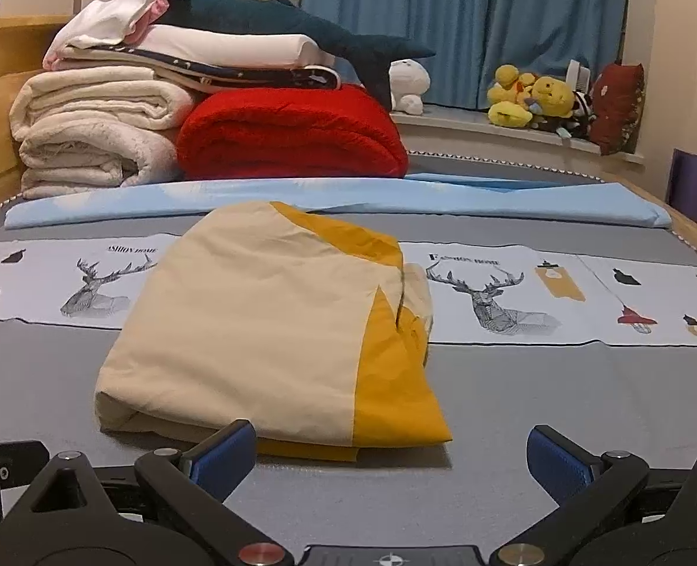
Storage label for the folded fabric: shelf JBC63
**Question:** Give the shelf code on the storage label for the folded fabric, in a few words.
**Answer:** Shelf JBC63

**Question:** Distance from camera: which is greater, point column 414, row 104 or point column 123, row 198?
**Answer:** Point column 414, row 104, I'd say.

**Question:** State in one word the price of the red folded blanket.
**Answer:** Unknown

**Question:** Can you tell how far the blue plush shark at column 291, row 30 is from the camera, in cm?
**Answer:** Depth: 110 cm.

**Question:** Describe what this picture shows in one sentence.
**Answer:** A gripper with two blue-padded fingers faces a folded beige and yellow cloth on a grey surface, with folded bedding and plush toys in the background.

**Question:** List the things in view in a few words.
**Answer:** Folded cloth, bedding, plush toys, curtain, gripper

